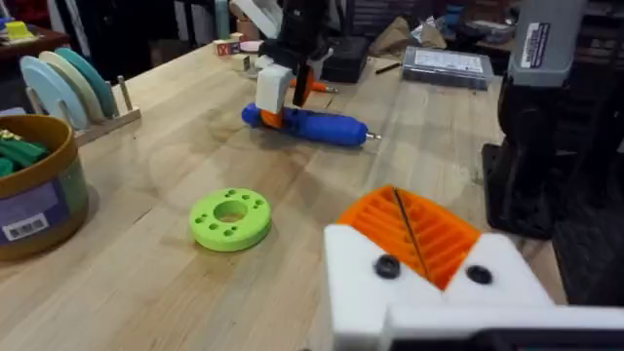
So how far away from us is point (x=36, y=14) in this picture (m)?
2.430 metres
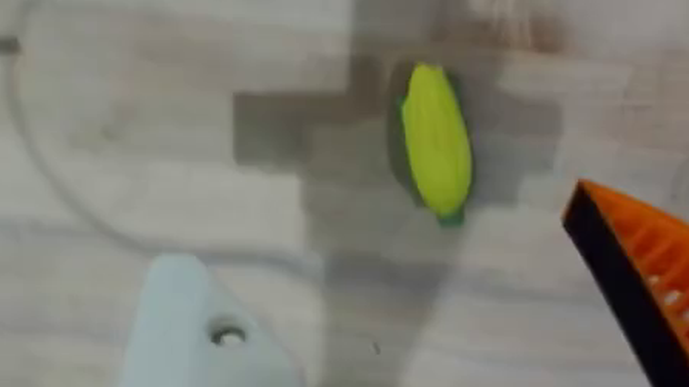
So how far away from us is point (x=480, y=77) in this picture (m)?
0.327 metres
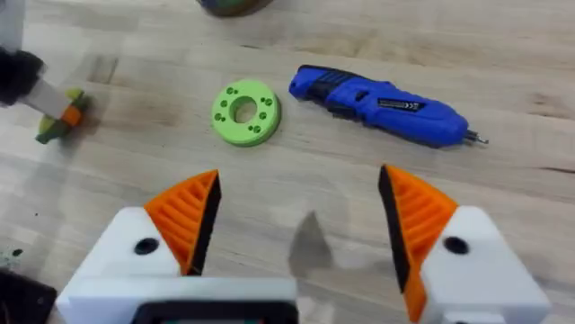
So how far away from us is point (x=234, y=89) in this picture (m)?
0.429 metres
